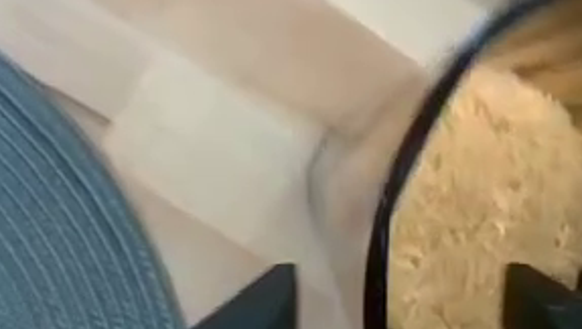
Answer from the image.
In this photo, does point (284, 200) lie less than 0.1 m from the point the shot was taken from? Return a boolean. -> false
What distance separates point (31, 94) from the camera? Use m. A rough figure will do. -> approx. 0.23 m
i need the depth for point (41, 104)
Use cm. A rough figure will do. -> approx. 23 cm
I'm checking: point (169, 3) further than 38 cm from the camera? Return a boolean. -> false
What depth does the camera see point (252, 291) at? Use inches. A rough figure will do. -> approx. 4 in
